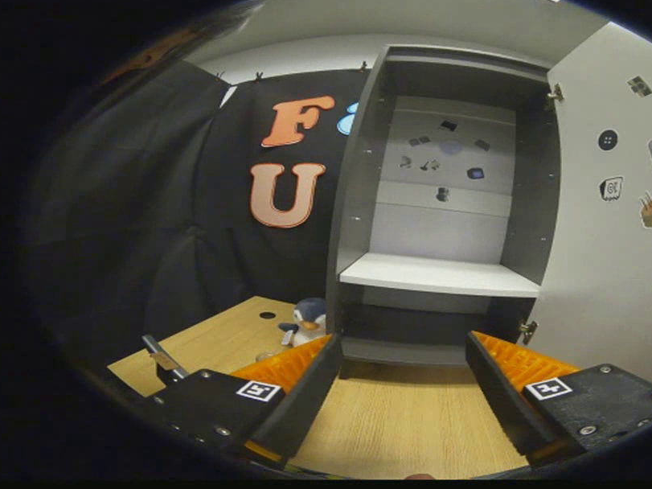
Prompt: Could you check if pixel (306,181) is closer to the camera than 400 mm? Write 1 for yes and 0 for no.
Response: 0

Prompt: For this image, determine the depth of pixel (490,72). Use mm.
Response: 379

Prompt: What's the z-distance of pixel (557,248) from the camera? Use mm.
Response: 299

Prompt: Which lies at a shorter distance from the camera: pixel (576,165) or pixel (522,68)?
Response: pixel (576,165)

